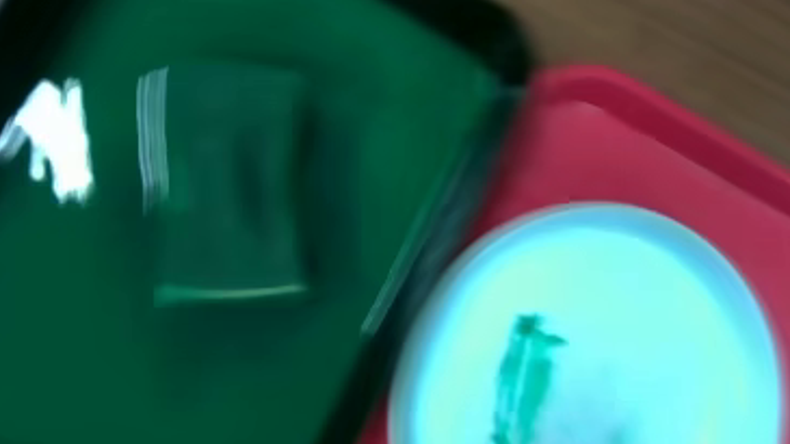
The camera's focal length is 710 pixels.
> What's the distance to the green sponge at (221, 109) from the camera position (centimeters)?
~27.3 cm
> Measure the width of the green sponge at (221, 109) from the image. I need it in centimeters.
~6.0 cm
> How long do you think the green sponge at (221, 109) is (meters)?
~0.094 m
